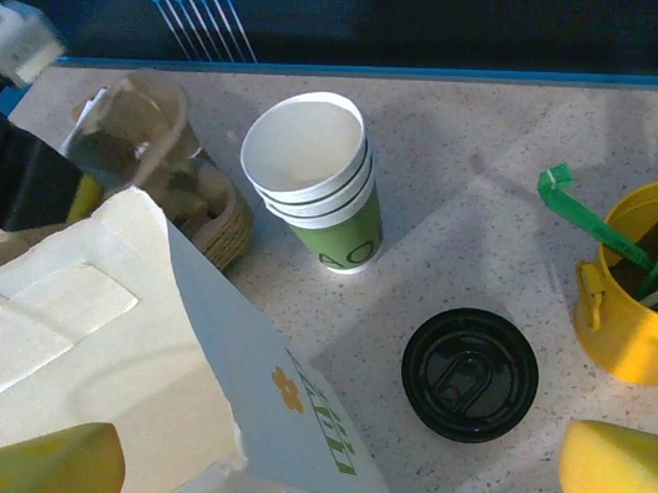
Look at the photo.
**Question:** Would carrying the paper bag at (112, 324) to the black lid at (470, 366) move it farther from the camera or closer to the camera?
**Answer:** Farther

**Question:** Which direction, right or left, would a robot push the black lid to get it to the paper bag at (112, 324)?
**Answer:** Left

